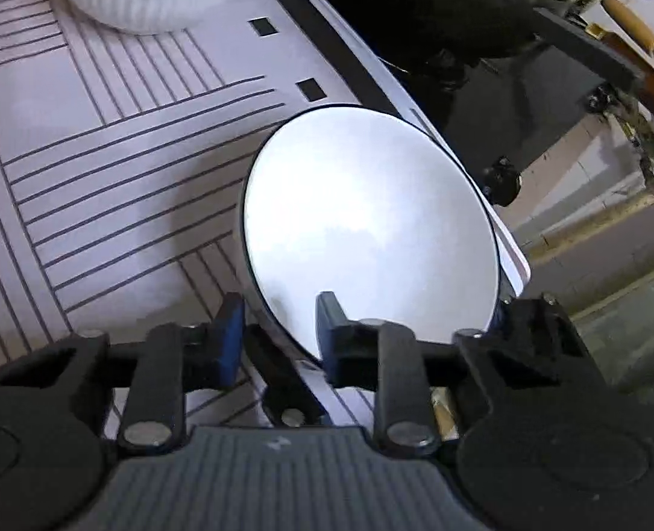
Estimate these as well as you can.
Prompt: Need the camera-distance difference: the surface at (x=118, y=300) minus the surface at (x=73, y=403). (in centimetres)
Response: Approximately 11.0 cm.

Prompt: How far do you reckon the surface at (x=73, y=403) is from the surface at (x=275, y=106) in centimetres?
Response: My estimate is 21.2 cm.

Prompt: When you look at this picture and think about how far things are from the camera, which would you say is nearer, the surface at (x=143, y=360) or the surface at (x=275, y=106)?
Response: The nearer one is the surface at (x=143, y=360).

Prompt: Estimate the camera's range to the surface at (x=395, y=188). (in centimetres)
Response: Looks like 19.9 cm.

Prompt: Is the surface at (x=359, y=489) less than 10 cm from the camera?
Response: yes

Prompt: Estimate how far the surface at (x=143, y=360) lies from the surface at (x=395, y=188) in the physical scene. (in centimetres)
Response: My estimate is 14.5 cm.

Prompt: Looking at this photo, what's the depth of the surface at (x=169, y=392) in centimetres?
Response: It's 7.2 cm away.

